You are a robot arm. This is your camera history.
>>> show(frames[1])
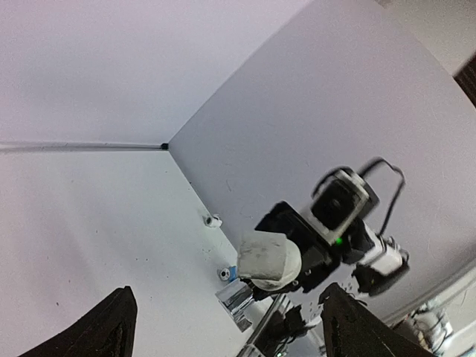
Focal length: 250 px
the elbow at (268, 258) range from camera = 6 inches.
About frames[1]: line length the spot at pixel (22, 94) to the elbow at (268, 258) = 23 inches.
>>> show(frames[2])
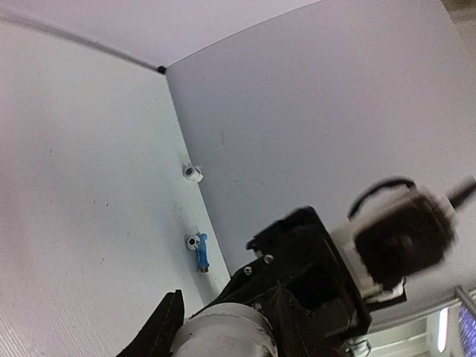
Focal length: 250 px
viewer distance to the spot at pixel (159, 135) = 26 inches.
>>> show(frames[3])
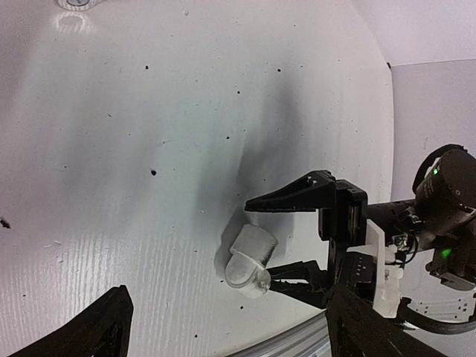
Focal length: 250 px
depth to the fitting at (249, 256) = 8 inches.
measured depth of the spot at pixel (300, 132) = 12 inches.
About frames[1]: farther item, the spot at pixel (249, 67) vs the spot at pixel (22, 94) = The spot at pixel (249, 67).
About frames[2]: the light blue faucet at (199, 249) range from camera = 25 inches.
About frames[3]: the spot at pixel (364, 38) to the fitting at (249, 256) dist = 25 inches.
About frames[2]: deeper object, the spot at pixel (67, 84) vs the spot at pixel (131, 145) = The spot at pixel (131, 145).
